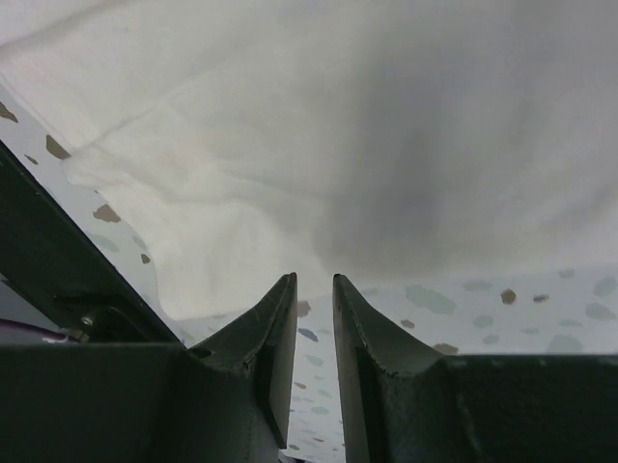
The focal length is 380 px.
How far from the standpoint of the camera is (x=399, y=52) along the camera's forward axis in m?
0.107

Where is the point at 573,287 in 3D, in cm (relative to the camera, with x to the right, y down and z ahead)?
(10.4, 2.0, 15.2)

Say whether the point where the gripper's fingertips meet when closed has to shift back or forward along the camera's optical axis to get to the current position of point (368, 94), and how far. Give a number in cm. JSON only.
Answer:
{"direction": "back", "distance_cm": 3.1}

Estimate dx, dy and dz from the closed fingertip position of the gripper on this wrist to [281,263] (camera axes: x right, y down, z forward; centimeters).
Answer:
(-1.6, -0.5, 4.3)

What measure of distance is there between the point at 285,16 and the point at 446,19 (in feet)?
0.146

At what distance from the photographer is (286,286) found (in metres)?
0.126

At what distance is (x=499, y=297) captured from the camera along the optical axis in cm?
16.8

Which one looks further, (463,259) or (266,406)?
(463,259)

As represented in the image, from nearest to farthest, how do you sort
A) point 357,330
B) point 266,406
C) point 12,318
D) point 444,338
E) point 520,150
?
point 266,406, point 357,330, point 520,150, point 444,338, point 12,318

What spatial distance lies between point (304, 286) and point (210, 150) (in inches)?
3.43

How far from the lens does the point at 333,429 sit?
1.175 feet

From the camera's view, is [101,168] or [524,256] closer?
[524,256]

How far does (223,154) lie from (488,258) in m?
0.114

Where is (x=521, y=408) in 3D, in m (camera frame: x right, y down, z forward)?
(0.017, 0.014, 0.031)

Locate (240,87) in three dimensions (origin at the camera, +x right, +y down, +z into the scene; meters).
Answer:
(-0.026, -0.051, 0.128)

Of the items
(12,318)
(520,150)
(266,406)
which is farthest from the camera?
(12,318)

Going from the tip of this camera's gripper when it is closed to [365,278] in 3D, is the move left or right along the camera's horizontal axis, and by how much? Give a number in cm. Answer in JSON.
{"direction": "right", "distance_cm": 2.5}

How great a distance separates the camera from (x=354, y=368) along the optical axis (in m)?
0.068

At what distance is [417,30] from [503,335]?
5.89 inches

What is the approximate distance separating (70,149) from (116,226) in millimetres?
49

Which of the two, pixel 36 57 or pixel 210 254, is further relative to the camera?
pixel 210 254

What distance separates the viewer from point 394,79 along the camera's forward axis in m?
0.113

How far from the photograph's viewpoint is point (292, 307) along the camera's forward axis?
0.119 meters

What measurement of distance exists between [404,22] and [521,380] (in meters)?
0.099

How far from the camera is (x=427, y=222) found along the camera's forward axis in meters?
0.148

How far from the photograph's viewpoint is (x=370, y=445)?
0.201 ft

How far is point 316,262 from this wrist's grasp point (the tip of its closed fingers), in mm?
36
